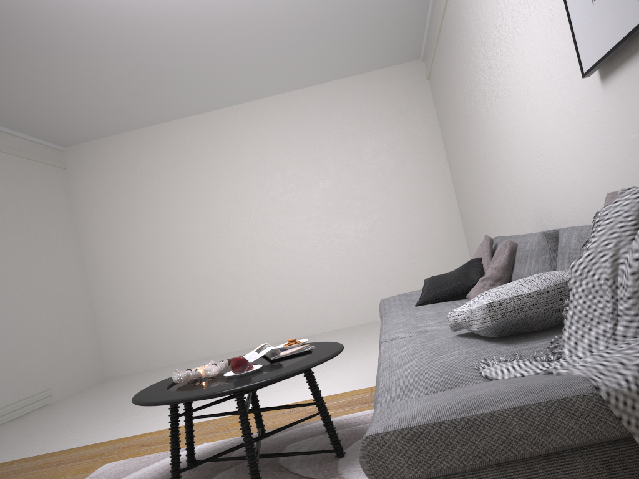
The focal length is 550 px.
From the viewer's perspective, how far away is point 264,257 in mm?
7332

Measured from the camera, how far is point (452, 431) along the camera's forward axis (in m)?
0.95

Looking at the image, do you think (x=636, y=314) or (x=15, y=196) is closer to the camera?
(x=636, y=314)

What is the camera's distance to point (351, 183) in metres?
7.27

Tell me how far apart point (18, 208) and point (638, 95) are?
6520mm

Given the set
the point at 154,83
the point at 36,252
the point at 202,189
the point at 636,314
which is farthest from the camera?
the point at 202,189

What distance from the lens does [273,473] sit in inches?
90.8

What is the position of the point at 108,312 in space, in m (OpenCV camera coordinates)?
(-3.15, 0.98, 7.48)

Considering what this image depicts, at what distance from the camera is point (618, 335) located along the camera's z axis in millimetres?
1233

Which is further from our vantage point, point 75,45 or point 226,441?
point 75,45

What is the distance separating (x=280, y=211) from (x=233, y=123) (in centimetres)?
135

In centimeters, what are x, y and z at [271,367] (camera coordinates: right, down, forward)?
(-30, 55, 239)

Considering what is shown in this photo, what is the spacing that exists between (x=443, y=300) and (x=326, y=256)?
4147mm

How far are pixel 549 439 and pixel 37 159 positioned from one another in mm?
7461

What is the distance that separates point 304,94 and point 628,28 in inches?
228

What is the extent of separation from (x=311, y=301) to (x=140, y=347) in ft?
7.88

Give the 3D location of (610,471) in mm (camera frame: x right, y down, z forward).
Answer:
(468, 402, 961)

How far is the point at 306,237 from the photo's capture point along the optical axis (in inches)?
287

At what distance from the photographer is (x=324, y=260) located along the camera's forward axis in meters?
7.26

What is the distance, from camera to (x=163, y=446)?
10.4 ft

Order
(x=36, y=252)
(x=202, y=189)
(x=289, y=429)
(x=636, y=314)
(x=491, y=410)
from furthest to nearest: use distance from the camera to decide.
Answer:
(x=202, y=189) > (x=36, y=252) > (x=289, y=429) > (x=636, y=314) > (x=491, y=410)

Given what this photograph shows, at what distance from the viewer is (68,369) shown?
6.67 m

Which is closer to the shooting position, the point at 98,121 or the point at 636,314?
the point at 636,314
